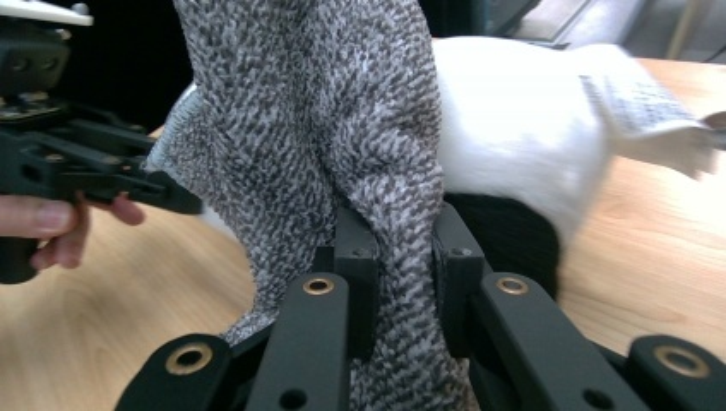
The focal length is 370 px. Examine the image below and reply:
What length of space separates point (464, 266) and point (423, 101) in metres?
0.040

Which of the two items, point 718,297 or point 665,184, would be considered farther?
point 665,184

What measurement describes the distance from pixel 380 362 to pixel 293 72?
0.073 m

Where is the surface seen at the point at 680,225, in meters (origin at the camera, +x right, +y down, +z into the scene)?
(0.192, 0.012, 0.222)

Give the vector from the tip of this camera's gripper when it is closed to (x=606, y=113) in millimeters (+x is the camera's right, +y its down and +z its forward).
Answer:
(73, -37, 12)

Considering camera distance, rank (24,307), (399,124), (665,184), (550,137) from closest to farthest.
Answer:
1. (399,124)
2. (550,137)
3. (665,184)
4. (24,307)

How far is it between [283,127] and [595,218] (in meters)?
0.226

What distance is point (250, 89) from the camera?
91 millimetres

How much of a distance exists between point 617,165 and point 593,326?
0.129 m

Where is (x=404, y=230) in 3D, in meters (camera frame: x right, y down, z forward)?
(0.010, 0.006, 0.084)

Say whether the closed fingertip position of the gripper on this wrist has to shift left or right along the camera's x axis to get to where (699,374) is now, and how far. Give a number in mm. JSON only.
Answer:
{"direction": "right", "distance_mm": 39}

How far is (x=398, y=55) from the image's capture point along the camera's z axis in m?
0.089

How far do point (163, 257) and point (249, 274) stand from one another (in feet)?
0.312

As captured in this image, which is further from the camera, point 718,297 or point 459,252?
point 718,297

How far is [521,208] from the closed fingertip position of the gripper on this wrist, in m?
0.052

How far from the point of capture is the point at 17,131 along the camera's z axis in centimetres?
18.6

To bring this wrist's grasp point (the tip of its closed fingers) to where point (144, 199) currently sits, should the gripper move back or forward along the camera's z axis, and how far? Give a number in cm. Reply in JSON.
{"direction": "forward", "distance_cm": 7.9}

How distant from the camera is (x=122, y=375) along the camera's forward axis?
25.0 cm

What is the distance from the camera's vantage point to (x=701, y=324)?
185 millimetres

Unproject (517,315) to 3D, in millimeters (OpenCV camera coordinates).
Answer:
(27, 19, 64)

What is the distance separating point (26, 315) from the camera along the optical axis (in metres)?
0.314

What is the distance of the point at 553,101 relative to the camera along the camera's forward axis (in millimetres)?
138

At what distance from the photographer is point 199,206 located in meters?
0.199

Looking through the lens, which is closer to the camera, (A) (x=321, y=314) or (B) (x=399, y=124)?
(A) (x=321, y=314)

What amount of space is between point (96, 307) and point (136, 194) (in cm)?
17.4

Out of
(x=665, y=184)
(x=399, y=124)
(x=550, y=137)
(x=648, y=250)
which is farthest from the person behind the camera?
(x=665, y=184)

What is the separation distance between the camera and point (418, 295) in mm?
82
